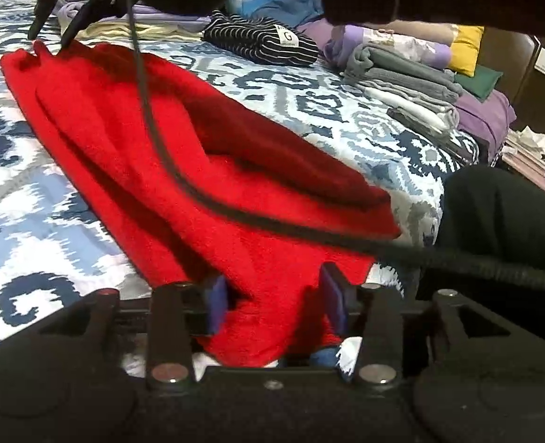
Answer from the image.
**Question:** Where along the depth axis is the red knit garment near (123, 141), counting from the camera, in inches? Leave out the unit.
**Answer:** 7.2

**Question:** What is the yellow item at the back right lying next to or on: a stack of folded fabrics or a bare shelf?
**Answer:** A stack of folded fabrics

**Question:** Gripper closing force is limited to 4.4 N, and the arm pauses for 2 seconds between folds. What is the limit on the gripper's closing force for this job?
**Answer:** The gripper's closing force is limited to 4.4 N.

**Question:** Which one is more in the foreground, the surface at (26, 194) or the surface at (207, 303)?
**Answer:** surface at (207, 303)

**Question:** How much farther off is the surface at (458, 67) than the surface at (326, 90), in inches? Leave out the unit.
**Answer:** 10.6

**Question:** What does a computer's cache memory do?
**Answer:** It keeps frequently used data close to the processor so it can be reached quickly.

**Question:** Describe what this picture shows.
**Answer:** A robot gripper's view of a red garment being handled, with piles of folded clothes and fabrics in the background.

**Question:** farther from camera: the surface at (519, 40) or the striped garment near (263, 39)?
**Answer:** surface at (519, 40)

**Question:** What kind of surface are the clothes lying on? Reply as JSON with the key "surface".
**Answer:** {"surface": "bed with a patterned cover"}

